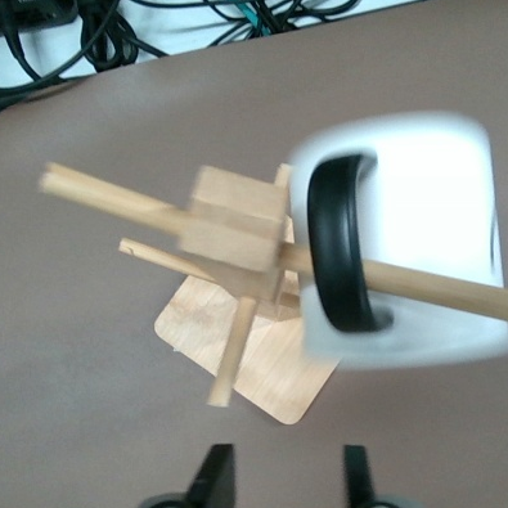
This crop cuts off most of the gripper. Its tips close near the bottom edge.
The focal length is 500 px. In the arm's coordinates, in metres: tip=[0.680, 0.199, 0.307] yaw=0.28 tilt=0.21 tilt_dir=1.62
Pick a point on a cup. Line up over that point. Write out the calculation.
Cup: at (416, 230)
Spot straight below the gripper: (293, 405)
Offset right in the picture ≈ 0.045 m
Offset up in the picture ≈ 0.085 m
Picture right, in the arm's axes = (cos(yaw), sin(yaw)) = (cos(0.28), sin(0.28)) = (0.961, 0.276)
Picture up, in the arm's axes = (-sin(yaw), cos(yaw)) = (-0.276, 0.961)
Move = offset right × picture right + offset up × picture up = 0.045 × (0.961, 0.276) + 0.085 × (-0.276, 0.961) = (0.020, 0.094) m
Goal = tip + move = (0.680, 0.199) + (0.020, 0.094) = (0.700, 0.293) m
Length of the move = √(0.020² + 0.094²) = 0.096 m
Lined up already (within 0.02 m)? 0.096 ≥ 0.02, so no
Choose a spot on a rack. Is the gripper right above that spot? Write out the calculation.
Rack: at (241, 228)
Spot straight below the gripper: (293, 405)
Offset right in the picture ≈ -0.011 m
Offset up in the picture ≈ 0.078 m
Picture right, in the arm's axes = (cos(yaw), sin(yaw)) = (cos(0.28), sin(0.28)) = (0.961, 0.276)
Picture up, in the arm's axes = (-sin(yaw), cos(yaw)) = (-0.276, 0.961)
Move = offset right × picture right + offset up × picture up = -0.011 × (0.961, 0.276) + 0.078 × (-0.276, 0.961) = (-0.032, 0.072) m
Goal = tip + move = (0.680, 0.199) + (-0.032, 0.072) = (0.648, 0.271) m
Length of the move = √((-0.032)² + 0.072²) = 0.079 m
Lined up (within 0.02 m)? 0.079 ≥ 0.02, so no
